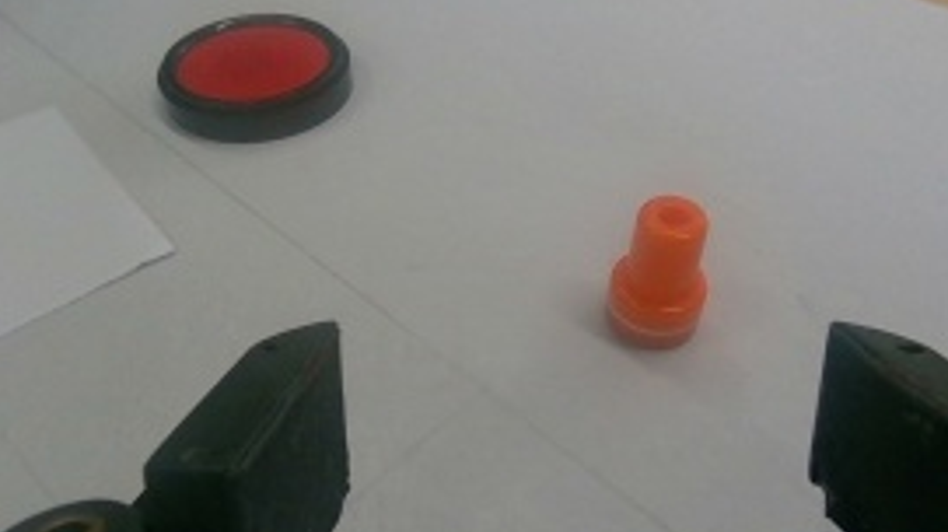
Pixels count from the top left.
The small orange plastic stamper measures 2.4 centimeters across.
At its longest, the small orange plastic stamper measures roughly 4.0 centimeters.
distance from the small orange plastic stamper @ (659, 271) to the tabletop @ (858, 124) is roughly 14.2 centimeters
